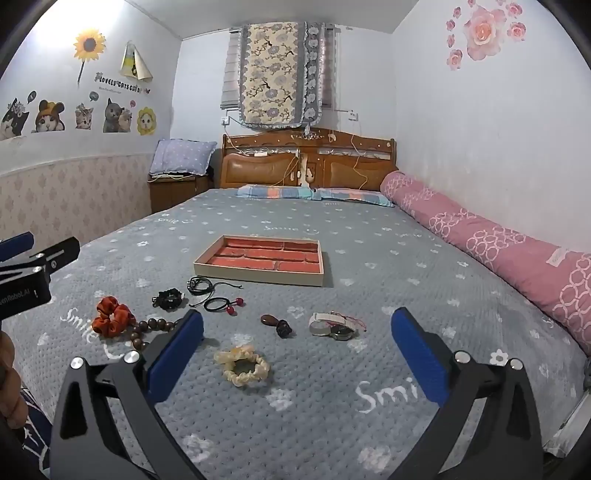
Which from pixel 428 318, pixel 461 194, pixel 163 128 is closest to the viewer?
pixel 428 318

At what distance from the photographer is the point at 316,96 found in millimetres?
1859

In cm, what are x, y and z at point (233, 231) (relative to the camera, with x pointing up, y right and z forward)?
(4.5, -26.0, 91.9)

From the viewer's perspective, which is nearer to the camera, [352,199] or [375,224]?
[375,224]

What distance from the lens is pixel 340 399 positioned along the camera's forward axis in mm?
243

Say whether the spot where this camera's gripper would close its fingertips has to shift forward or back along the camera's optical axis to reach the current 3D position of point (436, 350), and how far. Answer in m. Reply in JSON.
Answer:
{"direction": "back", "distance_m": 0.058}

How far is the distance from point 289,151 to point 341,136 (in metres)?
0.55

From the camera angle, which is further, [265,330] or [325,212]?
[325,212]

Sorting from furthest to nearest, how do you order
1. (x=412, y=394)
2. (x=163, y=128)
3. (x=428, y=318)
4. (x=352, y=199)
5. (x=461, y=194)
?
1. (x=163, y=128)
2. (x=352, y=199)
3. (x=461, y=194)
4. (x=428, y=318)
5. (x=412, y=394)

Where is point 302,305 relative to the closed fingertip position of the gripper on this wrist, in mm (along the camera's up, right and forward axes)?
(-94, 12, 336)

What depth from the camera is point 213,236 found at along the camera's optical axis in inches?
33.19

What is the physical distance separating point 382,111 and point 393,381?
246.1 centimetres

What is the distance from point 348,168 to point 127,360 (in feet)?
7.26

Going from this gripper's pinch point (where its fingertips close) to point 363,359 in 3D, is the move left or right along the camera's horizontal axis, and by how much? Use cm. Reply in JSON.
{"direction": "right", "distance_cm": 10.4}

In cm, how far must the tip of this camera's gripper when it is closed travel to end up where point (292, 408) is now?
19.8

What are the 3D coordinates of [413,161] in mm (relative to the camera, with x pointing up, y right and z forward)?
(710, 1026, 1709)

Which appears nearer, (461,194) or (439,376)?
(439,376)

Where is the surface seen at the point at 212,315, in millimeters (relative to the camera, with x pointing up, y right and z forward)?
(-143, -164, 410)

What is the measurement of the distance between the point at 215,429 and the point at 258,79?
8.346ft

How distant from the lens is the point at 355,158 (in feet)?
6.88

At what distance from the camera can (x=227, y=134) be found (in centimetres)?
215.2

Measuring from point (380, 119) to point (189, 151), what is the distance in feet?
6.47

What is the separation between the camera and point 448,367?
0.06 metres

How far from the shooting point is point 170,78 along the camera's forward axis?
183.4 cm

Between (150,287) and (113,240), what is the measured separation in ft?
1.65

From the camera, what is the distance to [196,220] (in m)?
1.05

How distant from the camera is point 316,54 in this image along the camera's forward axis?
1.75m
